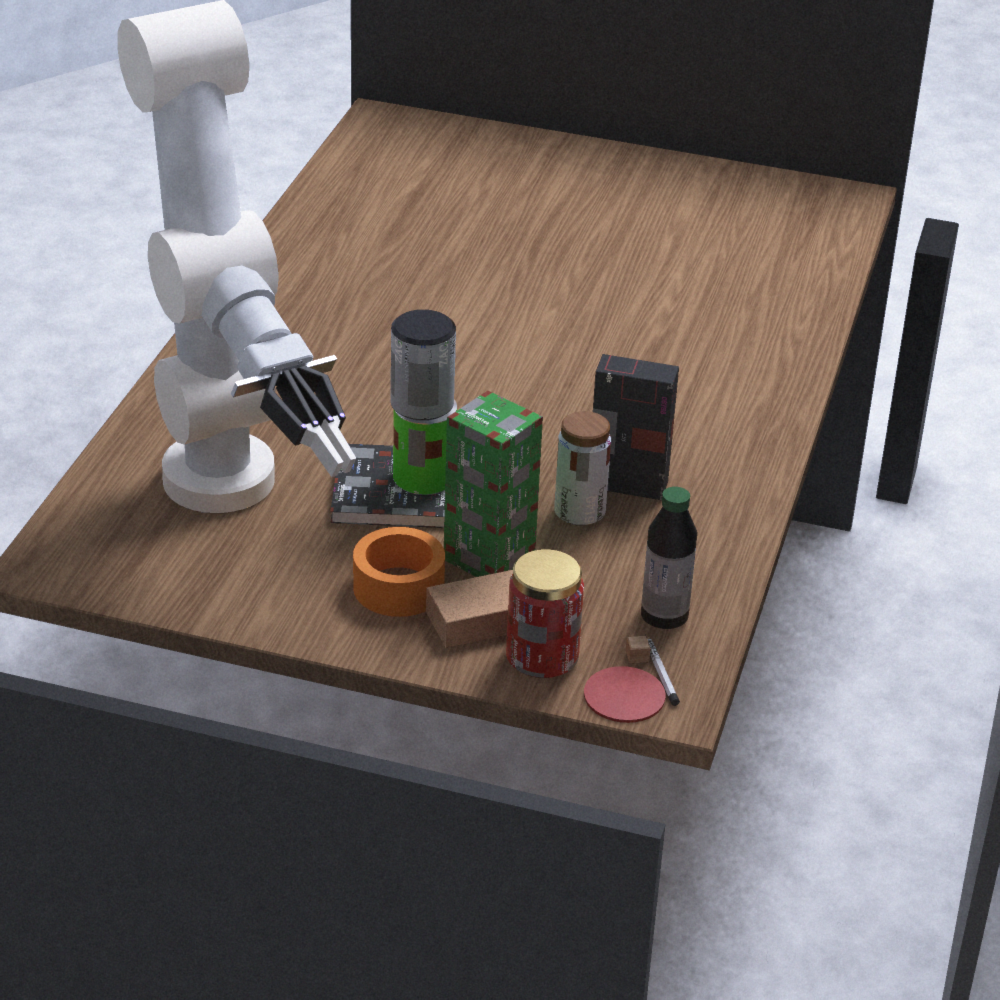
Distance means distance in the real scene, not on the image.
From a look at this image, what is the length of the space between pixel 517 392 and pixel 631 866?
1013 mm

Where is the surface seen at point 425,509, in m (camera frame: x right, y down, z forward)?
(-0.088, 0.011, 2.731)

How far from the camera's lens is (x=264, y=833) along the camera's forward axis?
218.8 centimetres

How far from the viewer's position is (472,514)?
2611 millimetres

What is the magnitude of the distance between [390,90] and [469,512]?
3.903ft

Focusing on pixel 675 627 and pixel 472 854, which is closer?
pixel 472 854

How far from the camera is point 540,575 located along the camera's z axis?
8.088ft

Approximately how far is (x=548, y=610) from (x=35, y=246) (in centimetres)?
230.9

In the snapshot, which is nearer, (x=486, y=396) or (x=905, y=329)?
(x=486, y=396)

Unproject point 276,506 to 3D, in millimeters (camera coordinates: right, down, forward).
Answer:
(-265, 8, 2754)

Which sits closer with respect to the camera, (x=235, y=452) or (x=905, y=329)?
(x=235, y=452)

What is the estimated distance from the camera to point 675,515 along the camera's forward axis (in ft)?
8.263

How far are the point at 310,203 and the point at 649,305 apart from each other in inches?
21.24

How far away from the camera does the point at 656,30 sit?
3417mm

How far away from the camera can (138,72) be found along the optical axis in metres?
2.479

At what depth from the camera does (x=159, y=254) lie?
2.505m

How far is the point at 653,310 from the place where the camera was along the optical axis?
3.143 meters
